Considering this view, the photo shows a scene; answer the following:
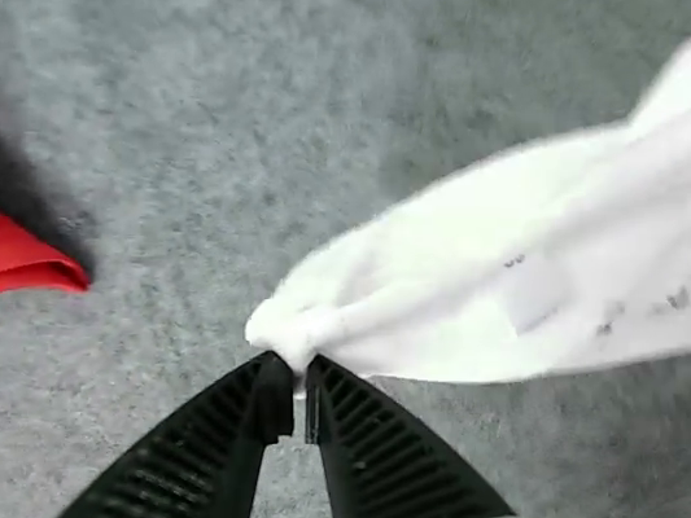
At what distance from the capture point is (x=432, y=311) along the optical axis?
16.0 centimetres

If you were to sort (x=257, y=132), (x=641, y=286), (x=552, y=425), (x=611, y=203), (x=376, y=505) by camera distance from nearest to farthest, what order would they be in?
1. (x=376, y=505)
2. (x=611, y=203)
3. (x=641, y=286)
4. (x=257, y=132)
5. (x=552, y=425)

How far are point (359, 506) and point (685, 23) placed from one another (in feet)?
0.612

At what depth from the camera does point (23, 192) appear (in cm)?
20.8

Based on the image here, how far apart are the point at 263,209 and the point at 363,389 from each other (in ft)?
0.358

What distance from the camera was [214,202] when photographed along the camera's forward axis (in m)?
0.209

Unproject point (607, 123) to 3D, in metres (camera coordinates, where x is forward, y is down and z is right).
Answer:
(0.202, -0.045, 0.087)

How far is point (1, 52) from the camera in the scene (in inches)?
7.64

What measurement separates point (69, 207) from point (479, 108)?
0.148m

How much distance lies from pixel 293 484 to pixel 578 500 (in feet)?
0.390

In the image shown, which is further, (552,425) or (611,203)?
(552,425)

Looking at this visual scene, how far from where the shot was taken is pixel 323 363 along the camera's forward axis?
13.2cm

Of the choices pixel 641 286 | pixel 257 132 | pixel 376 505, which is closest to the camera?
pixel 376 505

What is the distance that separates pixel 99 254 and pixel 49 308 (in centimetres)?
3.2

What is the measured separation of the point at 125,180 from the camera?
0.207 m

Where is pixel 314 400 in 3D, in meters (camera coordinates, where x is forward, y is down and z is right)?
(0.122, 0.030, -0.007)

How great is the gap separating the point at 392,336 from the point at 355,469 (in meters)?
0.068

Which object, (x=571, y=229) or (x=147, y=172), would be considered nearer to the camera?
(x=571, y=229)

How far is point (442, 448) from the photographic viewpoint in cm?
9.7

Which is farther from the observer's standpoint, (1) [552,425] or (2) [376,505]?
(1) [552,425]

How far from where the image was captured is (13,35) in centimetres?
19.2

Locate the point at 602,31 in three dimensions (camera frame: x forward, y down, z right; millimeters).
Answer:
(194, -72, 81)

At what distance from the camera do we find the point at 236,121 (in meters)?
0.201
